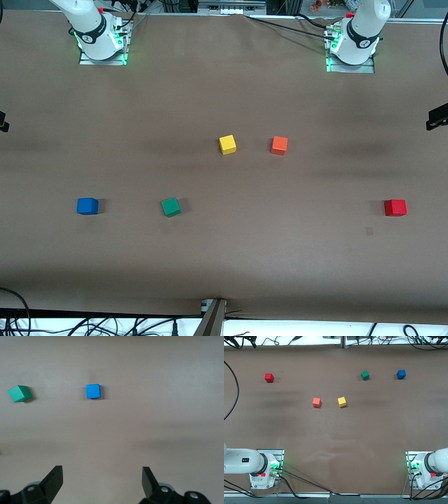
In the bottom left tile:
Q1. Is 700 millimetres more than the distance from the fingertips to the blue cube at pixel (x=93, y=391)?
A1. yes

